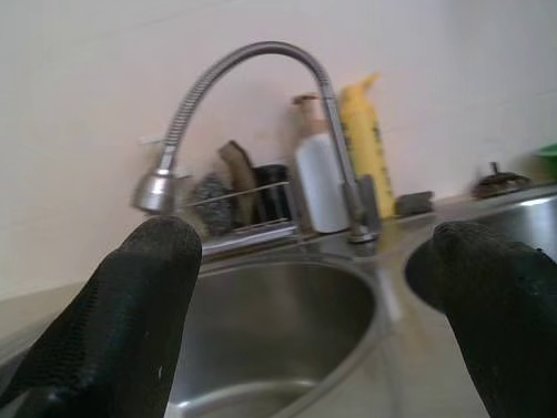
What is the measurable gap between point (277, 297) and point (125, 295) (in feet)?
1.655

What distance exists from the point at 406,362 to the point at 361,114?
387mm

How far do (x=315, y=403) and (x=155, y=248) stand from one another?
0.671 ft

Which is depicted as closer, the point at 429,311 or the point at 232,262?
the point at 429,311

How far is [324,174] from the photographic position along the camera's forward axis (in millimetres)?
587

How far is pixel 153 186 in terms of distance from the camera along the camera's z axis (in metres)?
0.408

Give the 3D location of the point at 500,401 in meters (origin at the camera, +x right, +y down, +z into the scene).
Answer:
(0.037, 0.032, 0.076)

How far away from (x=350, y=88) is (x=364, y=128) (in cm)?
5.8

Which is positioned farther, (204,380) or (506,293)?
(204,380)

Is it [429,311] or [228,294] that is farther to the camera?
[228,294]

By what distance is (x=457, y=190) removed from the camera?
643 mm

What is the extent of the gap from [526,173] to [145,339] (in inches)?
26.70

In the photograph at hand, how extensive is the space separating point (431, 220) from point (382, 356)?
318 millimetres

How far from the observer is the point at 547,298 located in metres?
0.066

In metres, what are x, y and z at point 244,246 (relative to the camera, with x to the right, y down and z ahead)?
(-0.045, 0.050, 0.610)

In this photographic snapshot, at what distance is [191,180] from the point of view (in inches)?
25.10

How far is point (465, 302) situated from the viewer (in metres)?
0.088

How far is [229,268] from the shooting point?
1.922 feet

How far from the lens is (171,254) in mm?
81

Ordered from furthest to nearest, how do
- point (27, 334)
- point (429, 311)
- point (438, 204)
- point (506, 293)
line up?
point (438, 204), point (27, 334), point (429, 311), point (506, 293)

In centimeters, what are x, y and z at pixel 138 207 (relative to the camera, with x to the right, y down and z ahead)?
(-12.5, -0.1, 40.9)

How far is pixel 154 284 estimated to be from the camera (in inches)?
2.82

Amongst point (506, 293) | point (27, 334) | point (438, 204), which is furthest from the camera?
point (438, 204)
